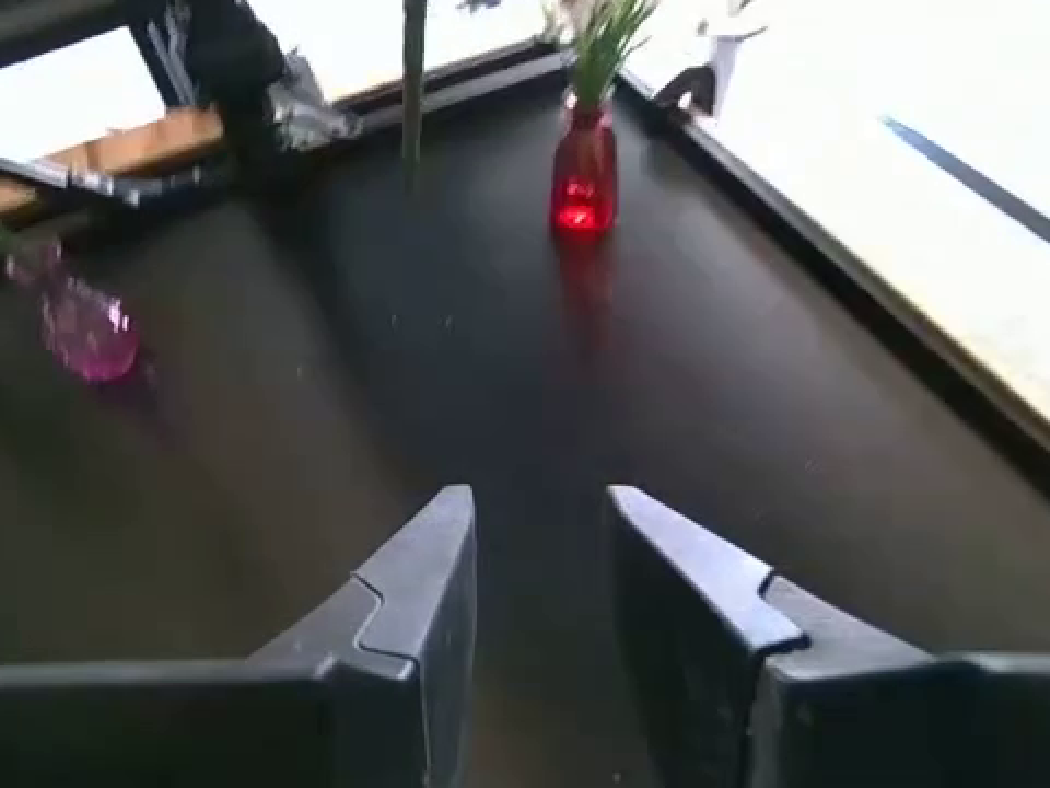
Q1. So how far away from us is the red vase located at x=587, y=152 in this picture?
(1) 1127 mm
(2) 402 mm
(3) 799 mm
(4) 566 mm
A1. 4

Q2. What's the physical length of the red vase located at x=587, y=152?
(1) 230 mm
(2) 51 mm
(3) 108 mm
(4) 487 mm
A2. 3

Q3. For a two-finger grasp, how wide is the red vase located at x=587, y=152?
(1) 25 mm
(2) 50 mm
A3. 2

